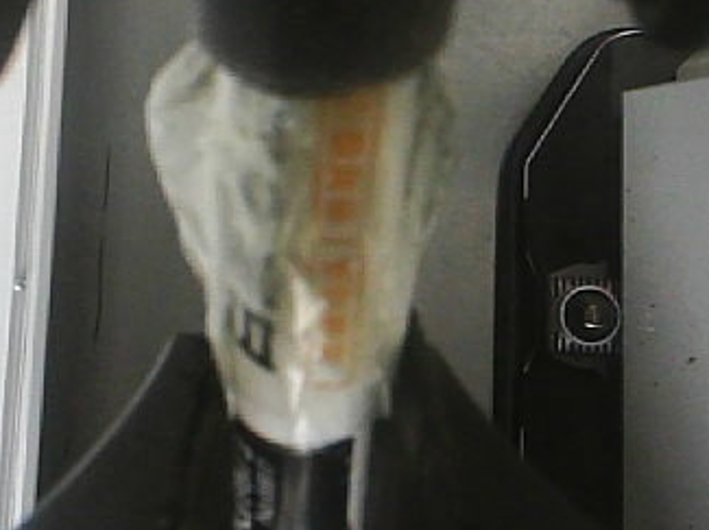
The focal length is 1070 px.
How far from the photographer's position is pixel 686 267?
2.503 feet

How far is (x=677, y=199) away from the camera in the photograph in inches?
30.64

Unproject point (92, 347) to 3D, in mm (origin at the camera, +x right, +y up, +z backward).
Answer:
(-264, -83, -1081)

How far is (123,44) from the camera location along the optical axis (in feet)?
3.579

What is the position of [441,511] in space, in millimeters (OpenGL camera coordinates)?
(7, -19, -86)

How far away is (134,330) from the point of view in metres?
1.078

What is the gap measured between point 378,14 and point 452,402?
44mm

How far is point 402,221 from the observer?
8.9 cm

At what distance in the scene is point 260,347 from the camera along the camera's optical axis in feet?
0.314

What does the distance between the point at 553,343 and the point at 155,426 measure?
2.744 feet

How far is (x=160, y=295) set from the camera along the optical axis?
42.42 inches

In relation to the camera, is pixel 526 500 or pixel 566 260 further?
pixel 566 260

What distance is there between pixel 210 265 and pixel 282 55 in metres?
0.026

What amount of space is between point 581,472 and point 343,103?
88.7 cm

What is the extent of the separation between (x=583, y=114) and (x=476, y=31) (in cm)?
18.4

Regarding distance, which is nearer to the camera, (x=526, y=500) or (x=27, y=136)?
(x=526, y=500)

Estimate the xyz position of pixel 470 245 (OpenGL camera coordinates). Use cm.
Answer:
(11.3, 2.0, -105.9)

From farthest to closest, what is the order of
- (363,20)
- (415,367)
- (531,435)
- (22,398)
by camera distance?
(531,435) > (22,398) > (415,367) > (363,20)

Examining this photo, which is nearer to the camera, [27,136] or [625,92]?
[27,136]

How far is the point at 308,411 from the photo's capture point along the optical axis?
9.9 cm

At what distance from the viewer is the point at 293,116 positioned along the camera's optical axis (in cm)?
7.8

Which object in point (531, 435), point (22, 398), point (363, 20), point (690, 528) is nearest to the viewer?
point (363, 20)

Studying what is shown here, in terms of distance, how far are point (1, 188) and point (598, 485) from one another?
637mm
